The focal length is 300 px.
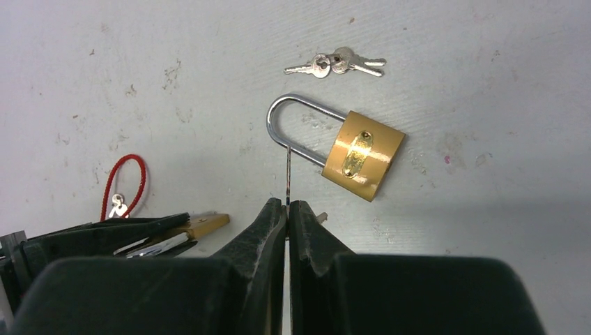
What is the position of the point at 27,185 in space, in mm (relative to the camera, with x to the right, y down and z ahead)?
(-433, 30, 486)

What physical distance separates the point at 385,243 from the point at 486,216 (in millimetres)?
74

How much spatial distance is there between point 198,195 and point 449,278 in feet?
1.03

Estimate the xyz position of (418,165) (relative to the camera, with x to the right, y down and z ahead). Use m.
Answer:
(0.093, -0.001, 0.224)

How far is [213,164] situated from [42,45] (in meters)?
0.37

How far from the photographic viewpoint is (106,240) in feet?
0.77

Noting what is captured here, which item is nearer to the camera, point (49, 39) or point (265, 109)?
point (265, 109)

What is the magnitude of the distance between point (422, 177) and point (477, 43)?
0.323 feet

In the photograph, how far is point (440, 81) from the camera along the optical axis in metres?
0.21

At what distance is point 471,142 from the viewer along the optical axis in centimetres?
20.8

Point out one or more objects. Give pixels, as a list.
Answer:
- thin key (288, 178)

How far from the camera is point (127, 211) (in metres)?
0.36

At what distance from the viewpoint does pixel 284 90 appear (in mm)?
271

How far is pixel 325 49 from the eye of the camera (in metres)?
0.25

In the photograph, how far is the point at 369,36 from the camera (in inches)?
9.28

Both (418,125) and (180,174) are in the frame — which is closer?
(418,125)

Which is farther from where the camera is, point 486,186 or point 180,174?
point 180,174

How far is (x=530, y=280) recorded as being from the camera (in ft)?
0.65
